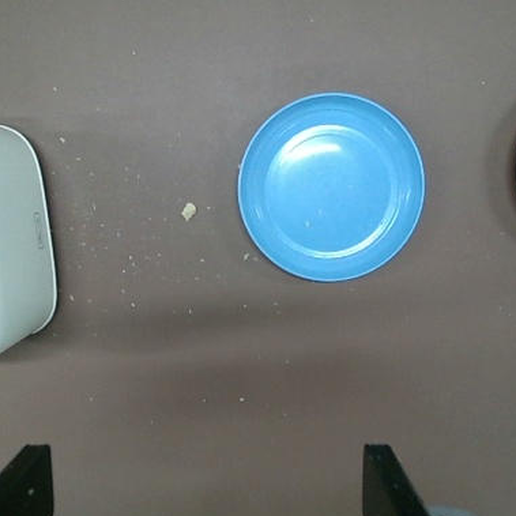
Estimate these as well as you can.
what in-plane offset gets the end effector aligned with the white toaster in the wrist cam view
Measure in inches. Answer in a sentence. The gripper is lined up with the white toaster once it moves 8.0 in to the left and 2.0 in up.
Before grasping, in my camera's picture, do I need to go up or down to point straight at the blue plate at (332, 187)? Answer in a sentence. In image space, the end effector points at the blue plate after moving up.
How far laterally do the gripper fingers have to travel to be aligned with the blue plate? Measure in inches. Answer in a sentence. To line the gripper up with the blue plate, it needs to move 4.2 in to the right.
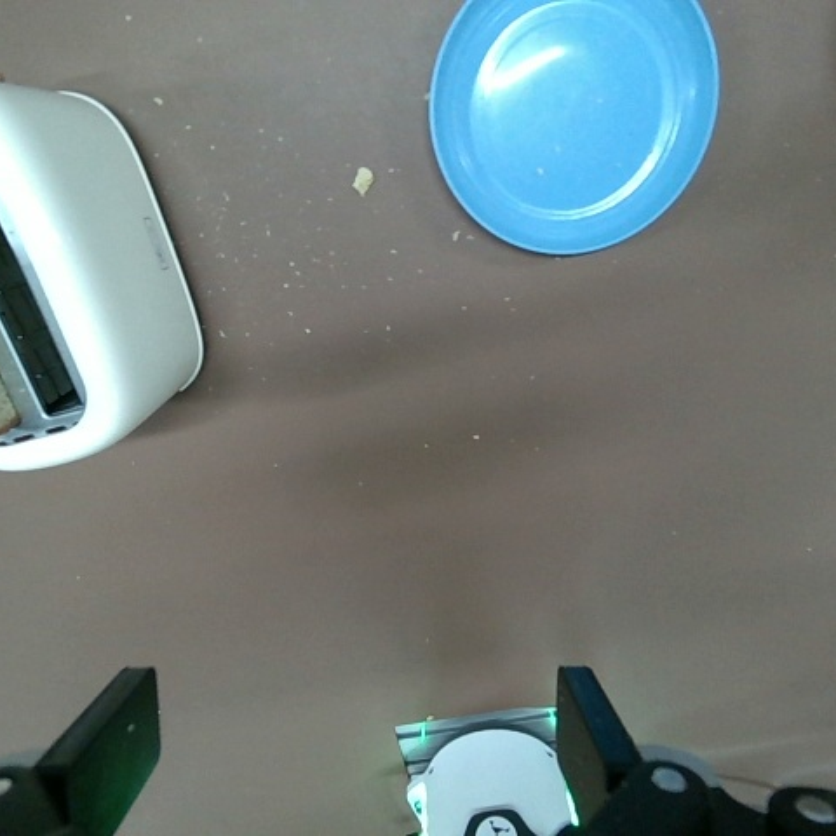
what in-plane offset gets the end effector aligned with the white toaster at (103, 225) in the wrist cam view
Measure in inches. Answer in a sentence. The gripper is lined up with the white toaster at (103, 225) once it moves 6.9 in to the left and 6.4 in up.
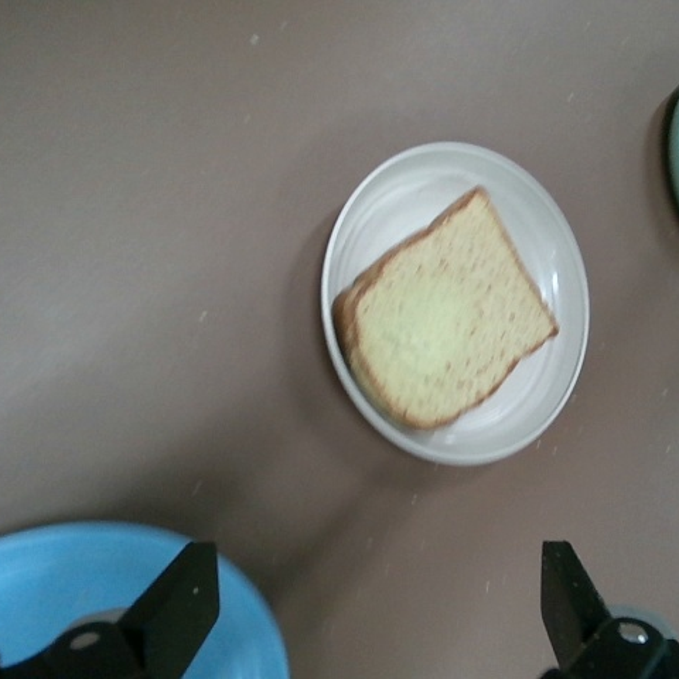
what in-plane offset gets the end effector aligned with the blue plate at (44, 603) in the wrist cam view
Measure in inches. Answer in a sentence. The gripper is lined up with the blue plate at (44, 603) once it moves 6.1 in to the left and 2.3 in down.
